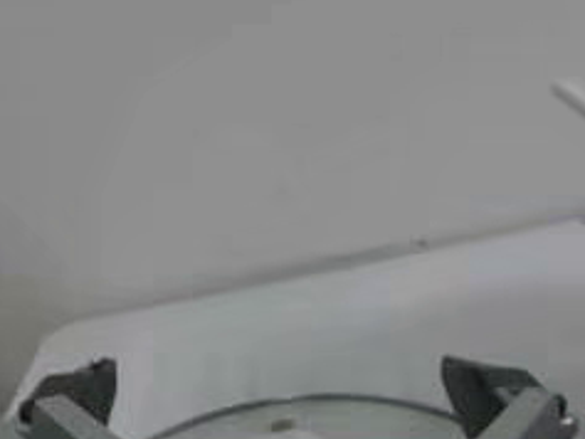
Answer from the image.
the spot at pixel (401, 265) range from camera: 66.0 cm
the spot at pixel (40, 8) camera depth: 60.2 cm
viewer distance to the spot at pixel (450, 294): 60.0 cm
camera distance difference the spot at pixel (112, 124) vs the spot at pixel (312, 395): 13.5 cm
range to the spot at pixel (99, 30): 61.1 cm
